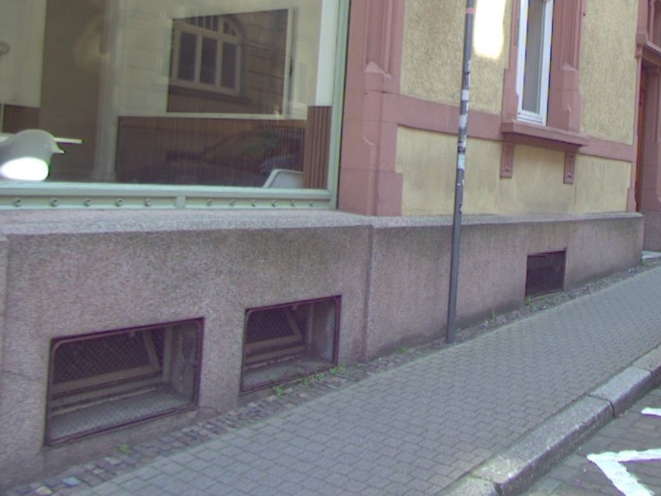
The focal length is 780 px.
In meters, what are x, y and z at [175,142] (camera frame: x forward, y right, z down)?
(8.36, -1.60, -1.07)

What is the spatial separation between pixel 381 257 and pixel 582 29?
4.11 metres

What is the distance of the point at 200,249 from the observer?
398 centimetres

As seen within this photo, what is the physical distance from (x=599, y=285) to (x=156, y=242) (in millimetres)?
5504

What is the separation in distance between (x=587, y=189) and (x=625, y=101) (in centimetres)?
145

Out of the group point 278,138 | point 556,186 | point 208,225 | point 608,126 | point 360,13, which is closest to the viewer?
point 208,225

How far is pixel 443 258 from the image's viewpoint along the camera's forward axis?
18.9 ft

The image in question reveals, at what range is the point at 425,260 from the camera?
18.2 ft

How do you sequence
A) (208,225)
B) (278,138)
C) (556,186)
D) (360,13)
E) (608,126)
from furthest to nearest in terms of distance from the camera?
(608,126) → (556,186) → (278,138) → (360,13) → (208,225)

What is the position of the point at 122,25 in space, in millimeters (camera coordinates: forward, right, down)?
(8908, -2323, -2405)

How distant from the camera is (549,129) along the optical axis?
7.00m

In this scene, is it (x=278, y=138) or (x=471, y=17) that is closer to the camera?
(x=471, y=17)

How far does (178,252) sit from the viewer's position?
388cm

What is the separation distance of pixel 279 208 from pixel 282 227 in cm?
37

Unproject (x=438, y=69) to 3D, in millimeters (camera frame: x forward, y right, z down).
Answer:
(5718, 812, -1281)

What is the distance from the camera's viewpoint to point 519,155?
6871mm

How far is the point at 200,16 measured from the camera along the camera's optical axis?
806 cm

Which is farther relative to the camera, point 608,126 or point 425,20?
point 608,126

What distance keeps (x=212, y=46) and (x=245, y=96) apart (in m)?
0.72

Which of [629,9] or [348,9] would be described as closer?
[348,9]

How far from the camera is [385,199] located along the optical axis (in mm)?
5321

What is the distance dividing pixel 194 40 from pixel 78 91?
3.19 metres

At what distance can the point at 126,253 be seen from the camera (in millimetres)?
3683
